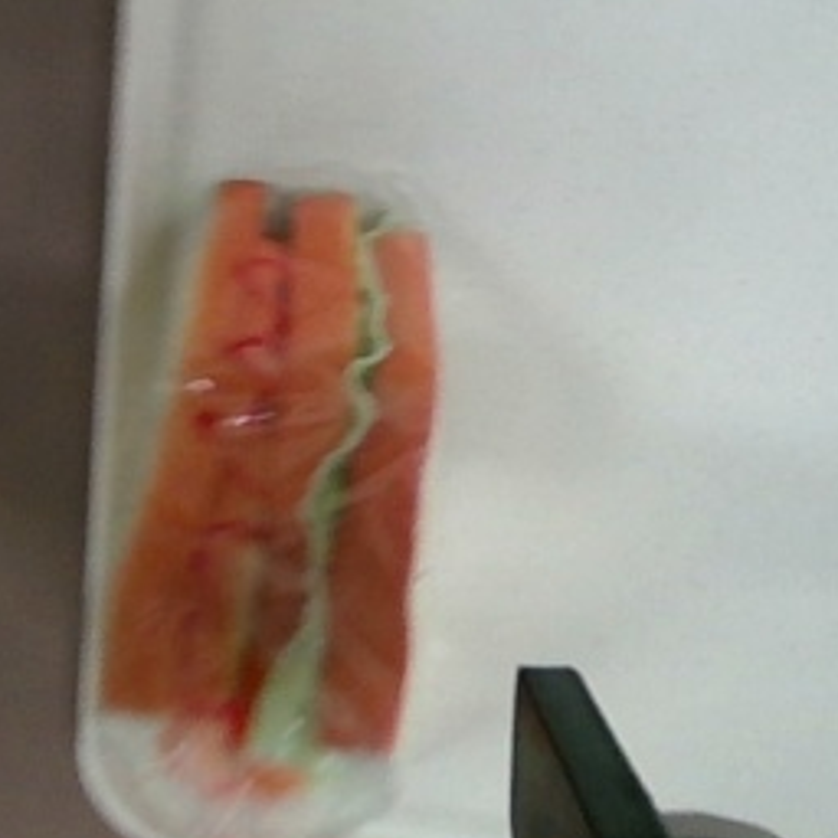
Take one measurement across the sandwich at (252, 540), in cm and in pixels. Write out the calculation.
Actual size ≈ 4.8 cm
Endpoints: (125, 521), (416, 566)
Apparent size = √((416 − 125)² + (566 − 521)²) = 294 px
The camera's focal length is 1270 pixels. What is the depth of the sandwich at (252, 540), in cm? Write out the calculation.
Depth = focal length × actual size ÷ apparent size = 1270 × 4.8 ÷ 294 = 20.7 cm
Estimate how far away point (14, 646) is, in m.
0.312
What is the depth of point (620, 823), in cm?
11.4
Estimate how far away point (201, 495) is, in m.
0.204
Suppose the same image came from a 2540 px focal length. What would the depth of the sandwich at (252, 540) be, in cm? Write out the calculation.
Depth = focal length × actual size ÷ apparent size = 2540 × 4.8 ÷ 294 = 41.5 cm
